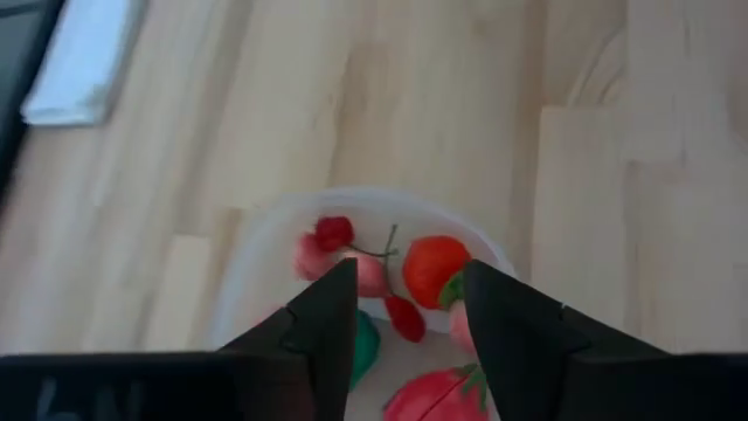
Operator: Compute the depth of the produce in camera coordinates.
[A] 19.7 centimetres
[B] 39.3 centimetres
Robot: [A]
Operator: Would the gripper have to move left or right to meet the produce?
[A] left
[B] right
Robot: [B]
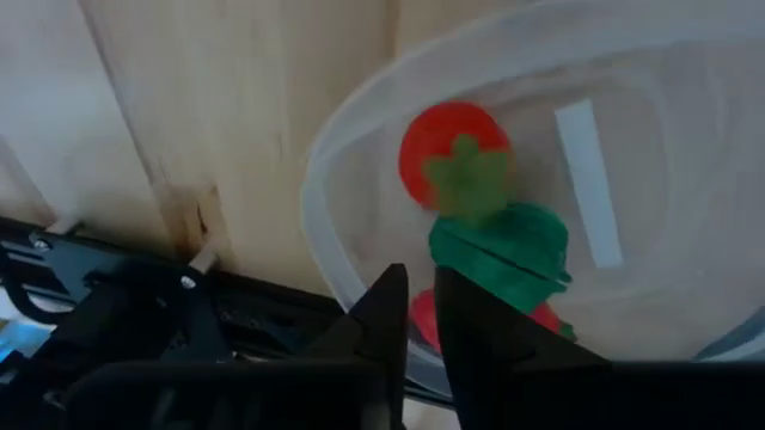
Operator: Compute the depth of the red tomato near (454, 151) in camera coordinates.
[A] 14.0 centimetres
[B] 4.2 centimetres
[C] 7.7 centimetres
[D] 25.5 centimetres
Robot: [A]
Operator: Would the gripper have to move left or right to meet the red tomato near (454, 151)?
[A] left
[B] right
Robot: [B]
